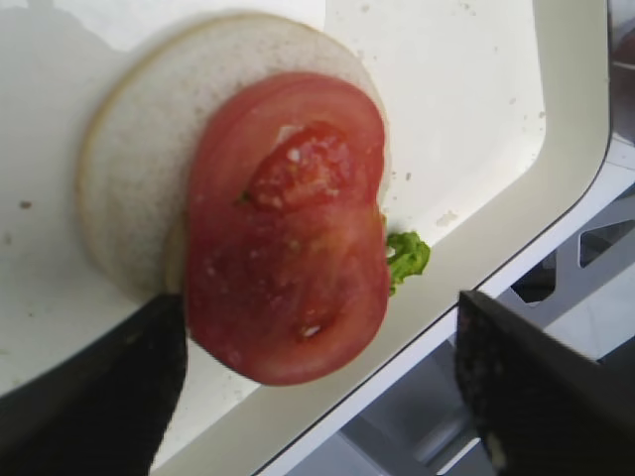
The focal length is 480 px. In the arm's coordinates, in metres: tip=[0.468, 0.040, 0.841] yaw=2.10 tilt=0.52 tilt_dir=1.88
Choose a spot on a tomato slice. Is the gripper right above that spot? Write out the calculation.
Tomato slice: pixel (288, 282)
Going straight down, the gripper lands at: (282, 280)
Offset right in the picture: about 0.002 m
Offset up in the picture: about -0.001 m
Picture right, in the arm's axes = (cos(yaw), sin(yaw)) = (cos(2.10), sin(2.10)) = (-0.505, 0.863)
Picture up, in the arm's axes = (-sin(yaw), cos(yaw)) = (-0.863, -0.505)
Move = offset right * picture right + offset up * picture up = 0.002 * (-0.505, 0.863) + (-0.001) * (-0.863, -0.505) = (0.000, 0.002) m
Goal = tip + move = (0.468, 0.040) + (0.000, 0.002) = (0.468, 0.042) m
Distance to move = sqrt(0.000^2 + 0.002^2) = 0.002 m
Lined up (within 0.02 m)? 0.002 < 0.02, so yes
